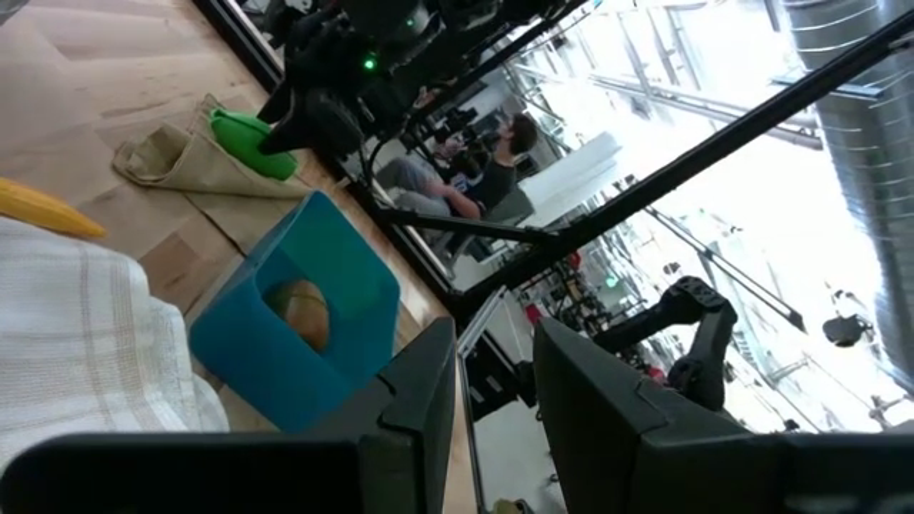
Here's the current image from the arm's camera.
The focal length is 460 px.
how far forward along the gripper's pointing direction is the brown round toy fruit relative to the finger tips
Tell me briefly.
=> 20.4 cm ahead.
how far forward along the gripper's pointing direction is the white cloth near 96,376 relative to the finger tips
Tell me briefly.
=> 7.2 cm ahead.
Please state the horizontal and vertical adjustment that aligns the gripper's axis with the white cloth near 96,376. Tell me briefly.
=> Roughly 16.8 cm to the left and 5.9 cm down.
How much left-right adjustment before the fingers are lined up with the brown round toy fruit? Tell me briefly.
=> 12.8 cm to the left, more or less.
